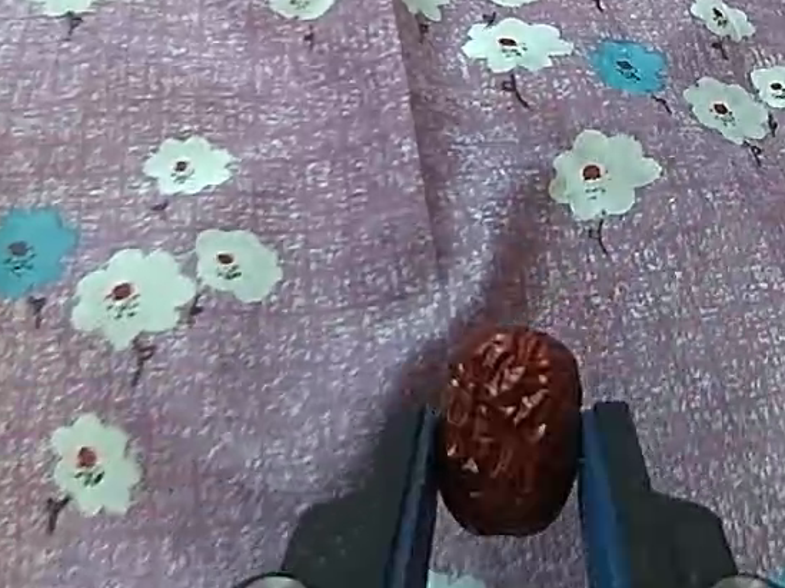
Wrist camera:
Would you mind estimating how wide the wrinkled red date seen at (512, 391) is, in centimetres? 1.8 cm
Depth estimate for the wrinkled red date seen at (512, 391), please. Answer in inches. 4.6 in
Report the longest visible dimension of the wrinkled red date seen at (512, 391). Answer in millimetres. 29 mm
